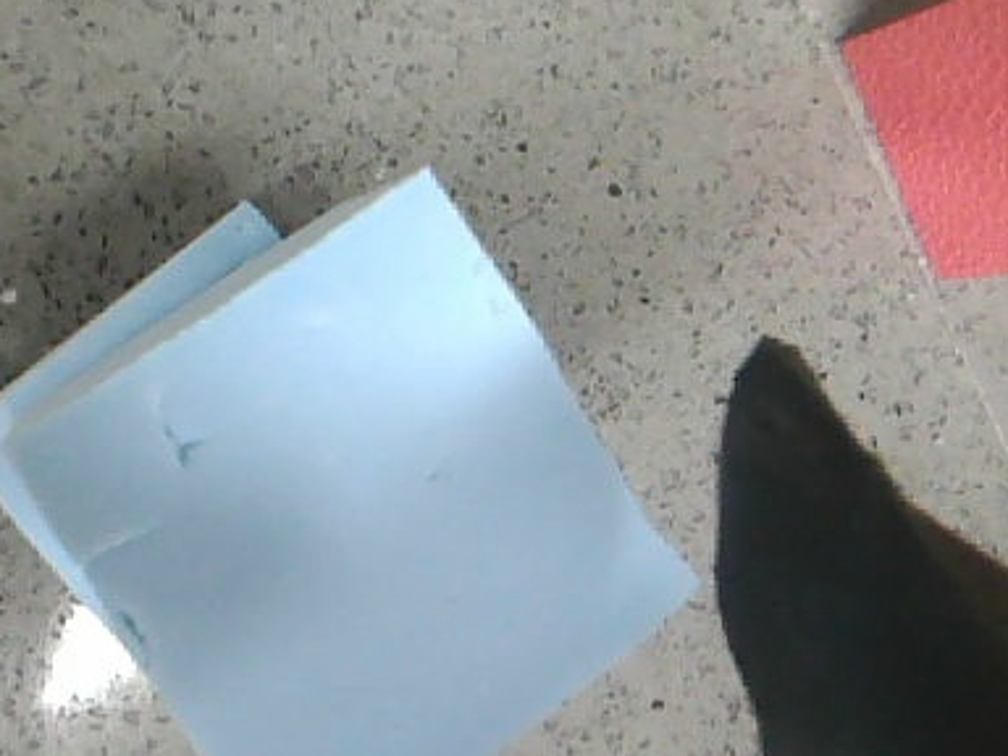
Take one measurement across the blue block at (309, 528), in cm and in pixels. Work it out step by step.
Physical size ≈ 5.7 cm
Edges: (138, 660), (545, 346)
Size in pixels = √((545 - 138)² + (660 - 346)²) = 514 px
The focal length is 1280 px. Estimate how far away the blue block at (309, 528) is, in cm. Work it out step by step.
Distance = focal length × physical size / size in pixels = 1280 × 5.7 / 514 = 14.2 cm
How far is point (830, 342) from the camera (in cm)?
29.0
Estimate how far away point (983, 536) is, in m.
0.295
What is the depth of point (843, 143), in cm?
29.6
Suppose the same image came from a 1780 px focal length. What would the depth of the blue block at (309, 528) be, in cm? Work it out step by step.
Distance = focal length × physical size / size in pixels = 1780 × 5.7 / 514 = 19.7 cm
